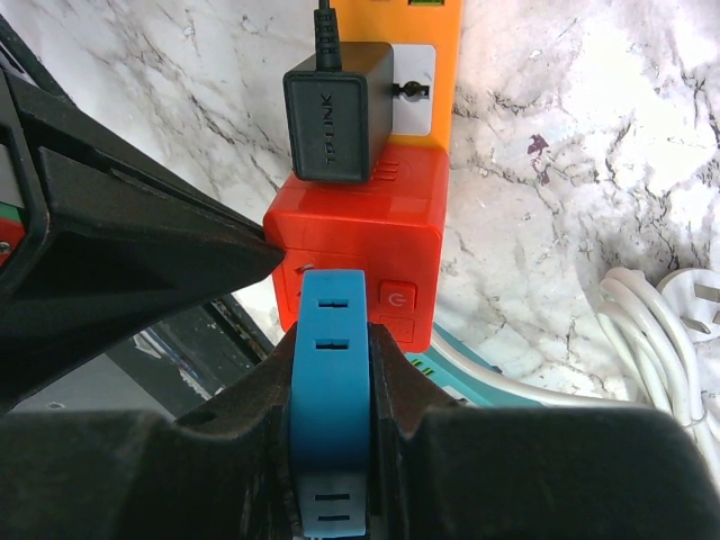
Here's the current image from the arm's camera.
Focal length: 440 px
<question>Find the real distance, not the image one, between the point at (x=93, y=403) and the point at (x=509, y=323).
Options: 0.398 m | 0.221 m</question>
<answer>0.398 m</answer>
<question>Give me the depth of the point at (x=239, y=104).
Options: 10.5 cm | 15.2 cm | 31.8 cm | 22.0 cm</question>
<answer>22.0 cm</answer>
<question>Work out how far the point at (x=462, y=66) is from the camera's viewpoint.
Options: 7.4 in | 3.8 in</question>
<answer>7.4 in</answer>
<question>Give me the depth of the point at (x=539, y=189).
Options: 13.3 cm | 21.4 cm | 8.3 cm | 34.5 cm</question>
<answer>21.4 cm</answer>
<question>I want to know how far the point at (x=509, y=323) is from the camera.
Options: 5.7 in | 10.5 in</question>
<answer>10.5 in</answer>
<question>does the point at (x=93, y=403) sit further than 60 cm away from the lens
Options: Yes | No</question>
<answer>No</answer>
